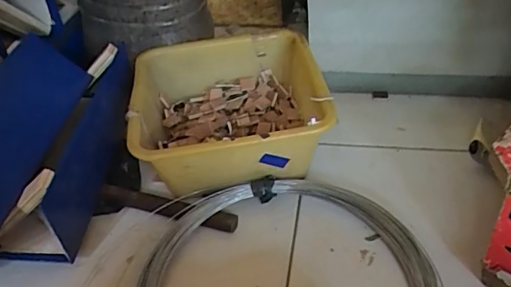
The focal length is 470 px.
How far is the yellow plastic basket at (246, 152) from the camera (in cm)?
71.9
